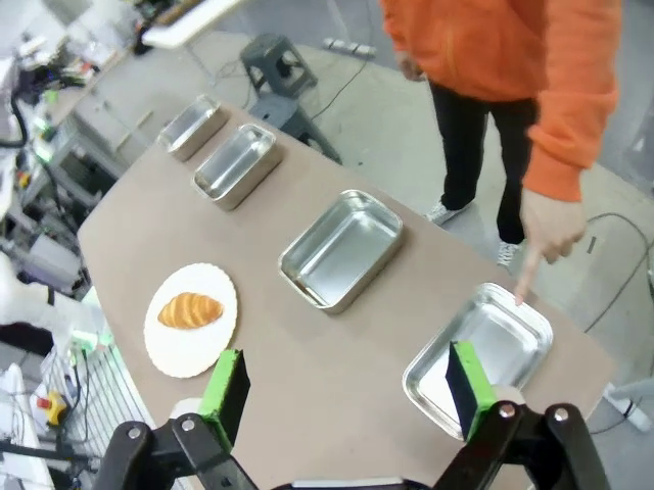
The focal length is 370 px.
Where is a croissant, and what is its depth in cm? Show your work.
Pixel: (190, 309)
Edge pixels: (190, 292), (190, 329)
Span in pixels = 329 - 292 = 37 px
Physical span: about 6.5 cm
Depth = focal length * physical span / span in pixels = 370 * 6.5 / 37 = 65.0 cm
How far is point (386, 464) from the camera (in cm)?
43.5
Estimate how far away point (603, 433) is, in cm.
91.6
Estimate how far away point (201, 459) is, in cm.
8.3
